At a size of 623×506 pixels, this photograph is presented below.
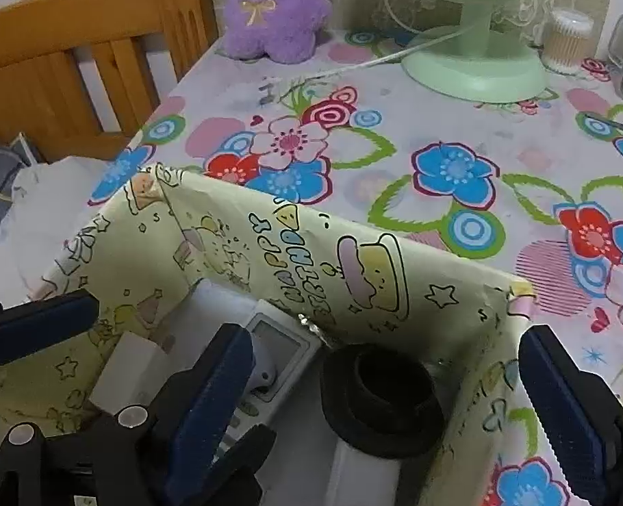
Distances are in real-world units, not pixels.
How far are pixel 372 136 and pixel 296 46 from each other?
0.585ft

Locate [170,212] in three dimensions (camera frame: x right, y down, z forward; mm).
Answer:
(-78, -21, 221)

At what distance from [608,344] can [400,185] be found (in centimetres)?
19.3

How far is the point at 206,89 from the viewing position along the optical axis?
1.463 feet

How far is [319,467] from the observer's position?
193 mm

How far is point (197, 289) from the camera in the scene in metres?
0.26

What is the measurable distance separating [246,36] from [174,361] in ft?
1.26

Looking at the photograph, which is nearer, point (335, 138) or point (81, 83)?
point (335, 138)

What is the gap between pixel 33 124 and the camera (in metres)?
0.73

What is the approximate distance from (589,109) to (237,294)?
15.86 inches

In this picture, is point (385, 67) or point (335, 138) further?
point (385, 67)

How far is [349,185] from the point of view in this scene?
324mm

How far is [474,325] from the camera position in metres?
0.17

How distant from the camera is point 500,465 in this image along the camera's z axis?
0.18 m

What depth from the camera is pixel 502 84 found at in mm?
377

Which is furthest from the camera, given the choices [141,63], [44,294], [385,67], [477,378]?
[141,63]

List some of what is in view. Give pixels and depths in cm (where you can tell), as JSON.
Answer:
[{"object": "yellow cartoon-print box", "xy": [361, 272], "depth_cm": 17.8}, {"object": "black ring-shaped holder", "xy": [385, 399]}]

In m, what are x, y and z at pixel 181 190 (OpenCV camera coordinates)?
(-0.066, -0.030, 0.203)
